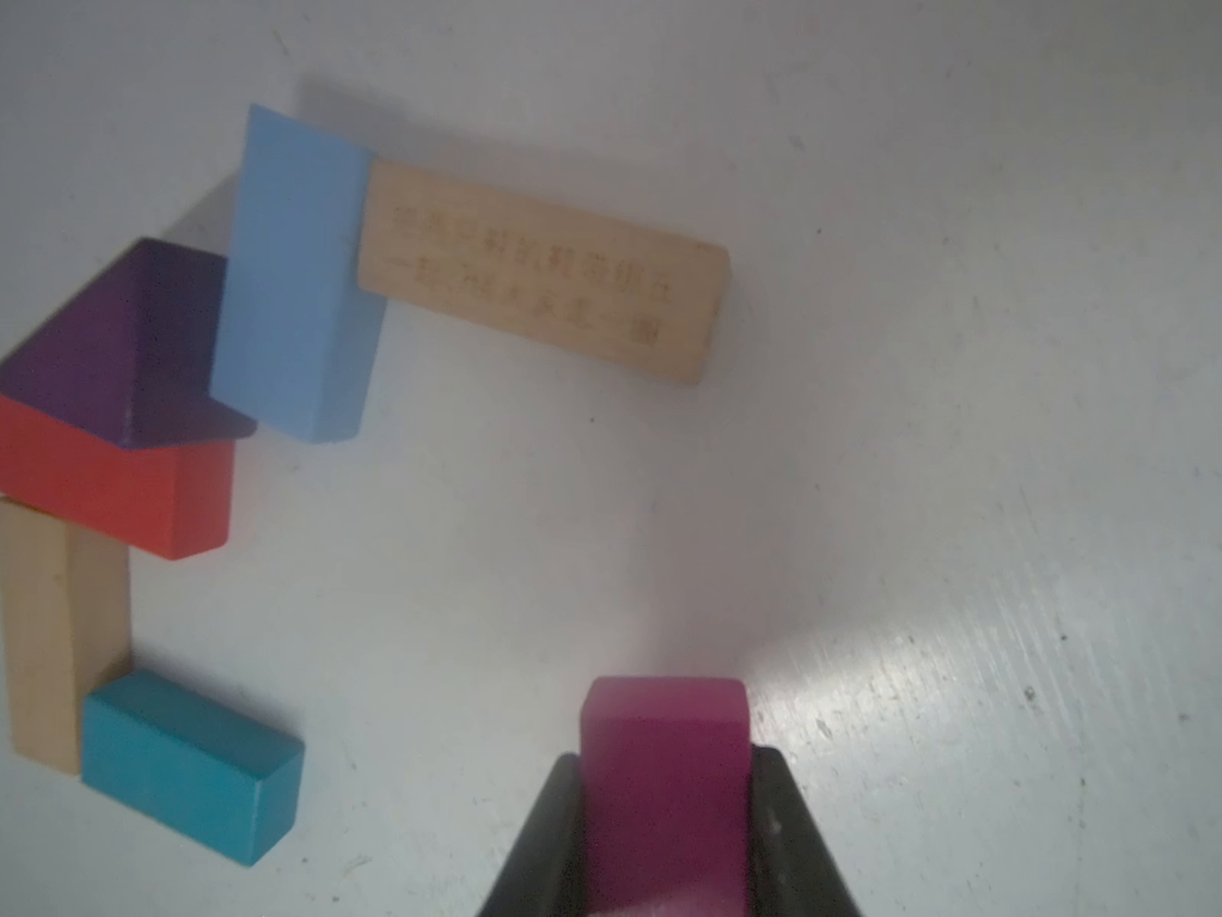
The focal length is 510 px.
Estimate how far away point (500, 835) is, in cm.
13.7
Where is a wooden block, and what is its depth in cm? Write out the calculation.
Position in the image: (62, 568)
Endpoints: (58, 519), (79, 772)
Apparent size = sqrt((79 - 58)^2 + (772 - 519)^2) = 254 px
Real size ≈ 7.0 cm
Depth = focal length * real size / apparent size = 510 * 7.0 / 254 = 14.1 cm
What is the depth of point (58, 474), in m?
0.123
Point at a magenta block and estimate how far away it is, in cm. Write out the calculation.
Position in the image: (663, 730)
Endpoints: (584, 797), (747, 797)
Apparent size = 747 - 584 = 163 px
Real size ≈ 2.4 cm
Depth = focal length * real size / apparent size = 510 * 2.4 / 163 = 7.5 cm
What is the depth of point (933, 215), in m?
0.094
